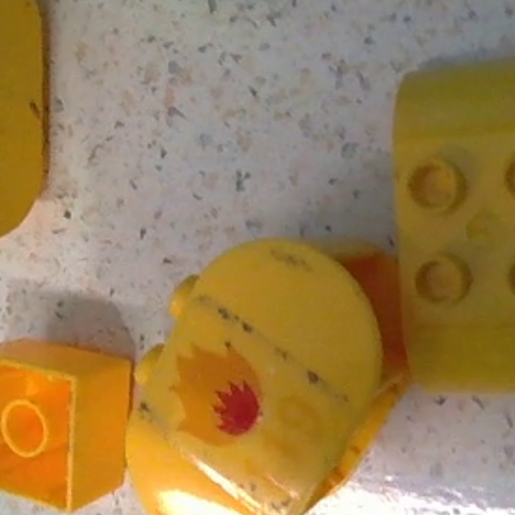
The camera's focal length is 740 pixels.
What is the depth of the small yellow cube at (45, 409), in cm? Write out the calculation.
Physical size ≈ 3.6 cm
Opposite edges: (37, 502), (51, 344)
Size in pixels = √((51 - 37)² + (502 - 344)²) = 159 px
Distance = focal length · physical size / size in pixels = 740 · 3.6 / 159 = 16.8 cm
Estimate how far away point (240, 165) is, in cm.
15.9
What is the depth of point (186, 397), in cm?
13.1
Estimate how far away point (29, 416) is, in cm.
16.6
